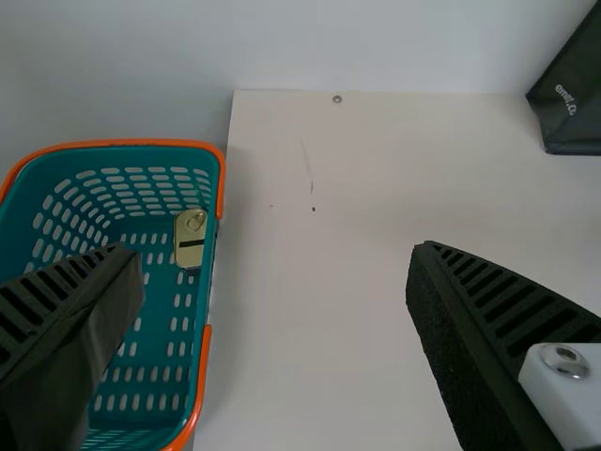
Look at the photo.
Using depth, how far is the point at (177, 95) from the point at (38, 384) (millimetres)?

About 608 millimetres

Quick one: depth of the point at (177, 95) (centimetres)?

About 60 centimetres

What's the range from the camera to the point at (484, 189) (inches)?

About 21 inches

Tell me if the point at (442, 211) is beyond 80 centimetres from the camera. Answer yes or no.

No

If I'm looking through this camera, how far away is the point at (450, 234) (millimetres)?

About 489 millimetres

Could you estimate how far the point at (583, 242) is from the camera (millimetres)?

About 485 millimetres

